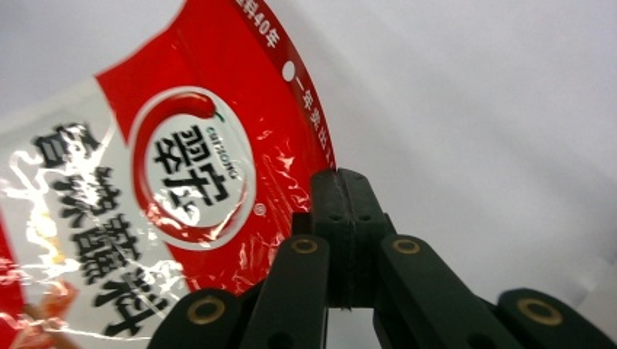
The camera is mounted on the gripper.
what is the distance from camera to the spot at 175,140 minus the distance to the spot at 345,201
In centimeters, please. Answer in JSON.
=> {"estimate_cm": 6.5}
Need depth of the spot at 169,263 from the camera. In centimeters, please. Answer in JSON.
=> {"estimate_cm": 14.4}
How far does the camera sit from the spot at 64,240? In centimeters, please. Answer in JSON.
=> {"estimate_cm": 14.3}
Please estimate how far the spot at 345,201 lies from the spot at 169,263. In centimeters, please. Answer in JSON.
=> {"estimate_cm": 9.5}
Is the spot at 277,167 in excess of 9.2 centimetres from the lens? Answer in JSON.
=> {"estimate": true}
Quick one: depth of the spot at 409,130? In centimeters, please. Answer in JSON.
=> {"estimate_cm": 16.2}
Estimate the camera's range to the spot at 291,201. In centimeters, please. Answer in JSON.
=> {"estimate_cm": 14.7}
